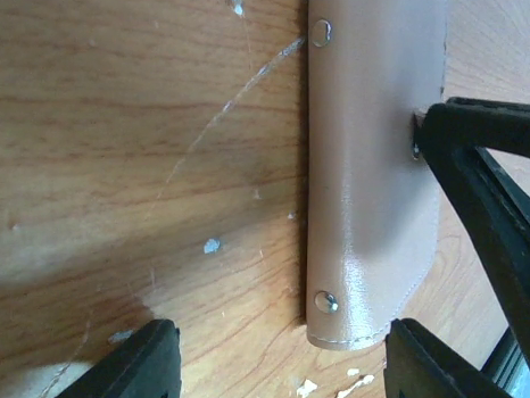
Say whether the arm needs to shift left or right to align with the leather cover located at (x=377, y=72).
Right
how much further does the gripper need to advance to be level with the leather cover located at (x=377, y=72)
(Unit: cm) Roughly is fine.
5 cm
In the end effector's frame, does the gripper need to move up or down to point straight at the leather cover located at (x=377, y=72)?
Up
